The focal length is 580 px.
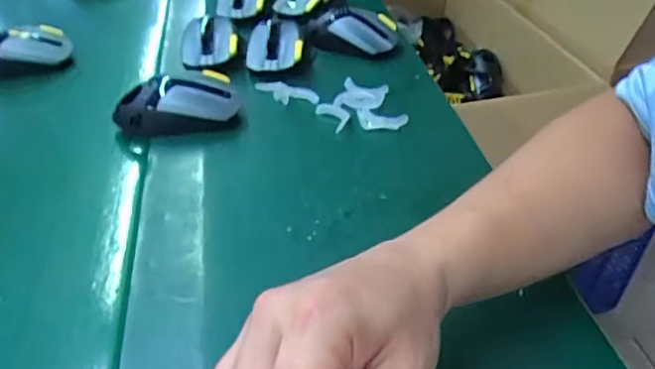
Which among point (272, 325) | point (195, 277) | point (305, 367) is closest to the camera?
point (305, 367)

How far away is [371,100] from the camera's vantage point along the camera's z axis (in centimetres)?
58.2

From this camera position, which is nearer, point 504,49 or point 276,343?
point 276,343

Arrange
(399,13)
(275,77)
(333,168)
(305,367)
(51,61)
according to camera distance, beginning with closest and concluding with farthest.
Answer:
(305,367) → (333,168) → (275,77) → (51,61) → (399,13)

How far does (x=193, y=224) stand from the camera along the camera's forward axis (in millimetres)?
440

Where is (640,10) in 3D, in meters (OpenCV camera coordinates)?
(0.791, -0.440, 1.455)

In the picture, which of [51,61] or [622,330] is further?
[622,330]

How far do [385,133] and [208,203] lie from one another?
184 mm

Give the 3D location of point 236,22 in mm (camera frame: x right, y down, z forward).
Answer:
(-120, -214, 761)

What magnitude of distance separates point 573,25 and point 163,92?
44.44 inches

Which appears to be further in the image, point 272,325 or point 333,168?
point 333,168

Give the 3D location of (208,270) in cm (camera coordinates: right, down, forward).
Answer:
(-8.3, 6.0, 40.1)

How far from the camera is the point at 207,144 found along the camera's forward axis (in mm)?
527

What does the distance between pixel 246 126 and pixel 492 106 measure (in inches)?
13.67

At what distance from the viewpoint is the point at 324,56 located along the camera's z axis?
68.1cm

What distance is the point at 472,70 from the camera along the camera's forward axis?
971 millimetres

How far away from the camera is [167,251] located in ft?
1.384

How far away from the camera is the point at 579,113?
1.238ft

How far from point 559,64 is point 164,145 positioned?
1.224 metres

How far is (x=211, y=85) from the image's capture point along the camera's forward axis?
22.13 inches

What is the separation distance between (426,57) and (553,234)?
70.8 cm

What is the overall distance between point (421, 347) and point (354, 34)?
492 millimetres

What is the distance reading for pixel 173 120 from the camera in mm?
540
